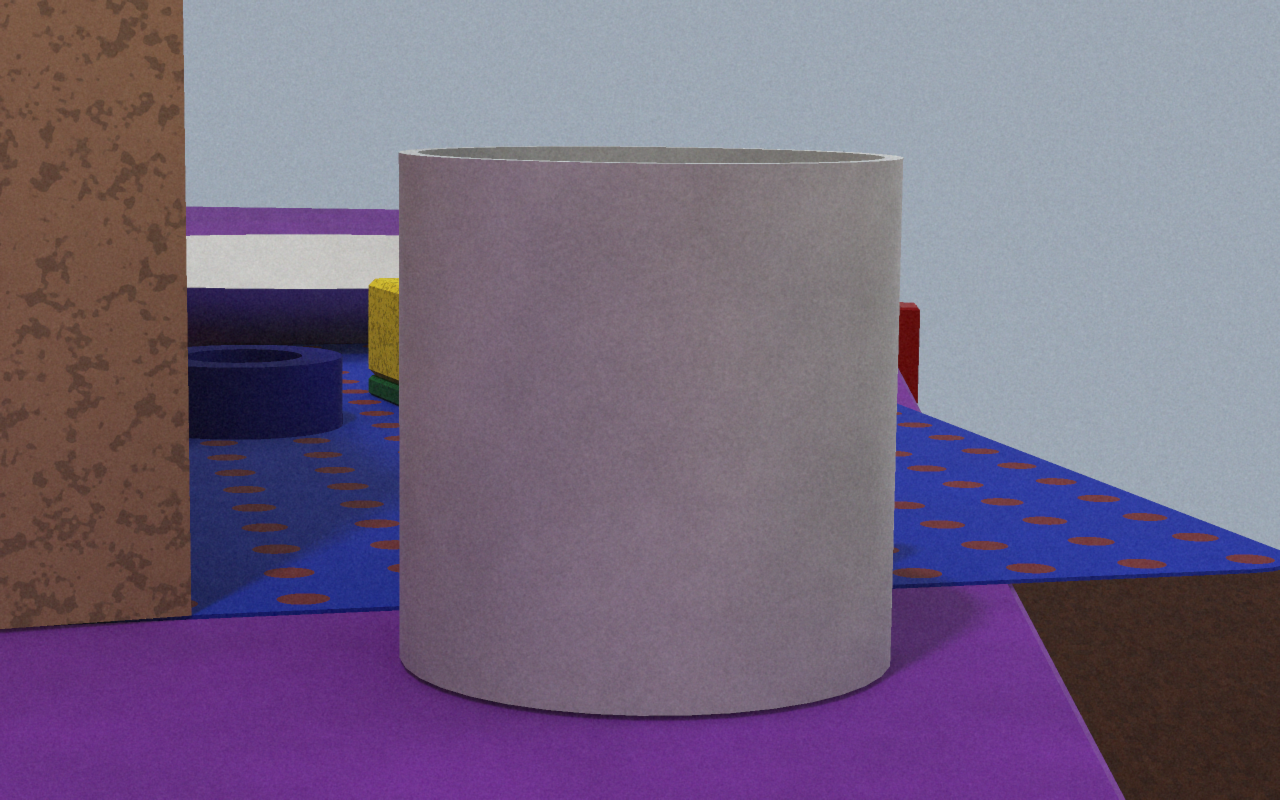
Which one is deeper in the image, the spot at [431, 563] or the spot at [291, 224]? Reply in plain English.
Depth comparison of the spot at [291, 224] and the spot at [431, 563]: the farther is the spot at [291, 224].
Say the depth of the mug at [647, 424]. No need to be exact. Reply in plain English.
The mug at [647, 424] lies at roughly 362 mm from the camera.
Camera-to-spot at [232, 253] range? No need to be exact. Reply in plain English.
The distance from the camera to the spot at [232, 253] comes out to 1043 mm.
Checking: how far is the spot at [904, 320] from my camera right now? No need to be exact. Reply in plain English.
The camera is separated from the spot at [904, 320] by 3733 mm.
